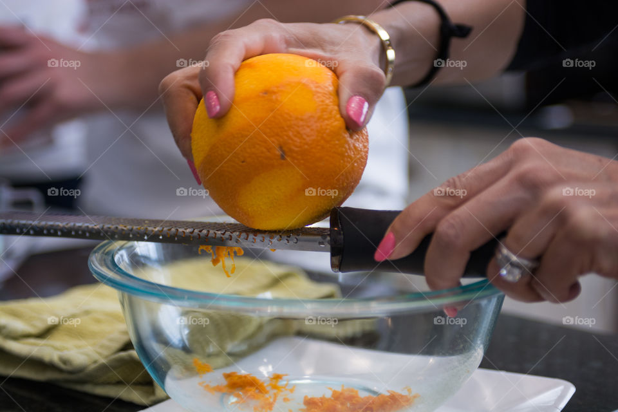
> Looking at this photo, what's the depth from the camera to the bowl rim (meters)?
I'd say 0.344 m.
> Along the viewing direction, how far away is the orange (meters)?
It's about 0.385 m away.
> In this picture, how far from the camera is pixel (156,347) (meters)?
Depth: 0.391 m.
